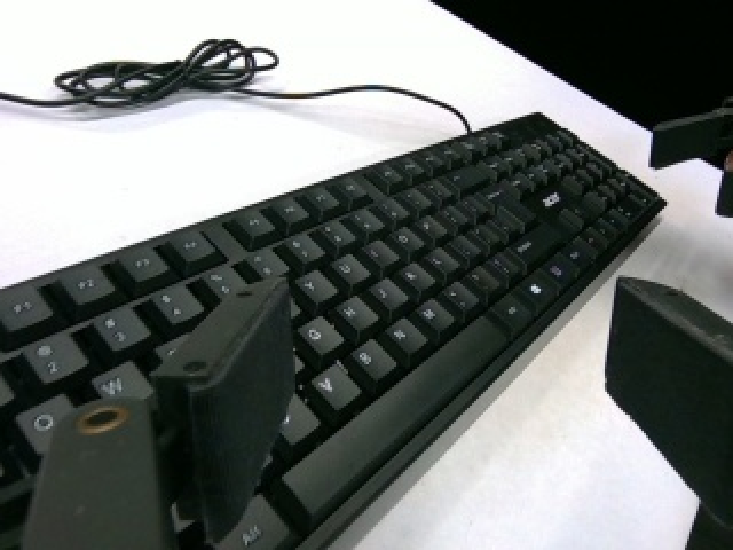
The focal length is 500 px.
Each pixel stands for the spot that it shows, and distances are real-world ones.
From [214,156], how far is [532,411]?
0.210 metres

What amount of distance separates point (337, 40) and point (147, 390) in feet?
1.232

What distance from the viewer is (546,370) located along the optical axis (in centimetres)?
22.8

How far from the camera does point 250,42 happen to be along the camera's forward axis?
1.279 feet

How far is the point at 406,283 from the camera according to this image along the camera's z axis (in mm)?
216

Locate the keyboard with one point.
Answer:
(363, 285)

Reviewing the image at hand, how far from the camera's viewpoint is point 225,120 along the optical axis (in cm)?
30.8

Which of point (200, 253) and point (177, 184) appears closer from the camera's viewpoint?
point (200, 253)

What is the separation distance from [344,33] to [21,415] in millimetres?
413

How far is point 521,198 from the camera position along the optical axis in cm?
29.6

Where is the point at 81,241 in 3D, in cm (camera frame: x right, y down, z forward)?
(-11.7, -1.4, 21.6)

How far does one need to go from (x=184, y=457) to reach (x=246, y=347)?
1.7cm

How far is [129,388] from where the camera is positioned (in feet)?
0.503

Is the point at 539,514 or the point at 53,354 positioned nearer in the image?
the point at 53,354

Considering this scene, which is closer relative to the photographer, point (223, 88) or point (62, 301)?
point (62, 301)

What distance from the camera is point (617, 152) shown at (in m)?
0.431

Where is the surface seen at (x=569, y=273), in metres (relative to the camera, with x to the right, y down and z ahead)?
(0.107, -0.001, 0.253)

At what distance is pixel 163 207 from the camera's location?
0.795 ft
